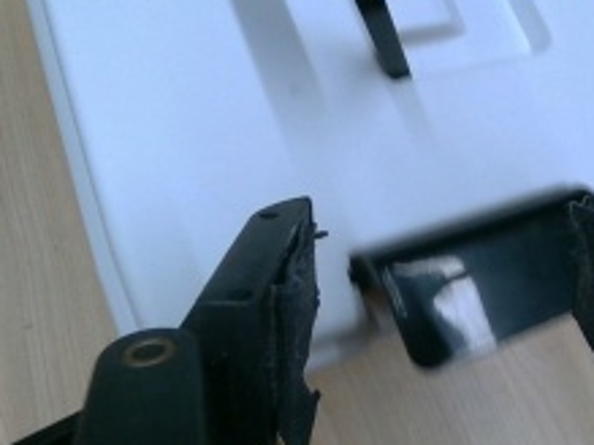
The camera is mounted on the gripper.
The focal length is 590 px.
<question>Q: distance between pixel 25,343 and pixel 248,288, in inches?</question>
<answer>About 9.1 inches.</answer>
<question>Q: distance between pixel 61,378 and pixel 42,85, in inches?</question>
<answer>About 5.7 inches.</answer>
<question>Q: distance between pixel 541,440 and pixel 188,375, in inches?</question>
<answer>About 10.6 inches.</answer>
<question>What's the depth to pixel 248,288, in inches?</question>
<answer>Maybe 3.0 inches.</answer>
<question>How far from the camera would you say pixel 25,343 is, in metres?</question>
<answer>About 0.277 metres from the camera.</answer>
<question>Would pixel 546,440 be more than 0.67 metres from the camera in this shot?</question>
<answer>No.</answer>
